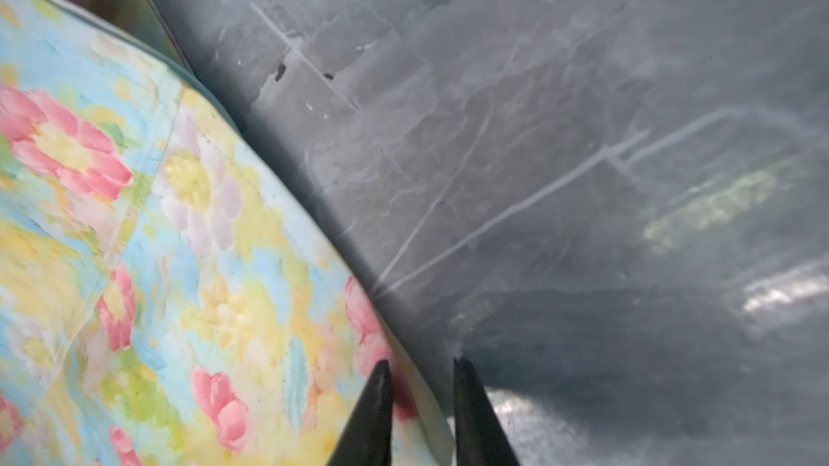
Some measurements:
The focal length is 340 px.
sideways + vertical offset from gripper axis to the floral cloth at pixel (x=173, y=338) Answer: 106 mm to the left, 27 mm down.
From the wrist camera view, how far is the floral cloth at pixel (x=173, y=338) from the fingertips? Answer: 115 mm.
